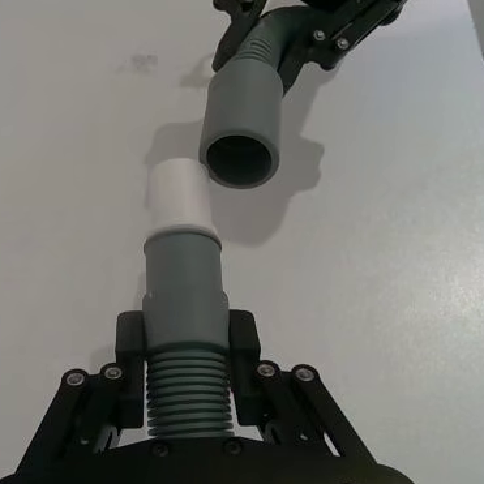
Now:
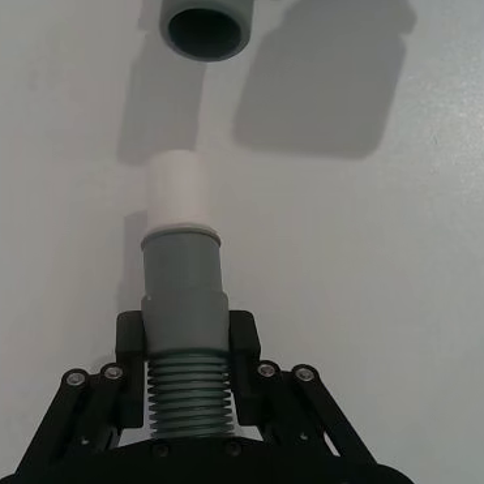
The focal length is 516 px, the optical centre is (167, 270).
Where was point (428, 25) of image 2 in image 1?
[300, 234]
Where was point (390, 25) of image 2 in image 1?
[274, 234]
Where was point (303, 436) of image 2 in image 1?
on the gripper
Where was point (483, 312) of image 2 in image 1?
hidden
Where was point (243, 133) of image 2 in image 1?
hidden
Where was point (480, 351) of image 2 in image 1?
out of view
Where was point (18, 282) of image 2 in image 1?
out of view
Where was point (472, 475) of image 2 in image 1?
out of view
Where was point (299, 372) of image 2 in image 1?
on the gripper
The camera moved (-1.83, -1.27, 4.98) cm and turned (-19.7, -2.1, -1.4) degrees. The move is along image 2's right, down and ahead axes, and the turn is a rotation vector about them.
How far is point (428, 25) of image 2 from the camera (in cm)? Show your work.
In image 1: (300, 234)
Lens distortion: small
Without the rotation = (300, 234) rotated by (19.7, 2.1, 1.4) degrees = (337, 46)
Disparity in x = 337 - 428 = -91 px
Pixels from centre = 337 - 167 = 170 px
Depth = (focal length · move right - pixels from centre · move ahead) / disparity = (516 · (-1.83) - 170 · 4.98) / (-91) = (-944.28 - 846.6) / (-91) = -1790.88 / (-91) = 19.7 cm
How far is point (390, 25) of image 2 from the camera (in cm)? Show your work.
In image 1: (274, 234)
Lens distortion: small
Without the rotation = (274, 234) rotated by (19.7, 2.1, 1.4) degrees = (308, 46)
Disparity in x = 308 - 390 = -82 px
Pixels from centre = 308 - 167 = 141 px
Depth = (focal length · move right - pixels from centre · move ahead) / disparity = (516 · (-1.83) - 141 · 4.98) / (-82) = (-944.28 - 702.18) / (-82) = -1646.46 / (-82) = 20.1 cm
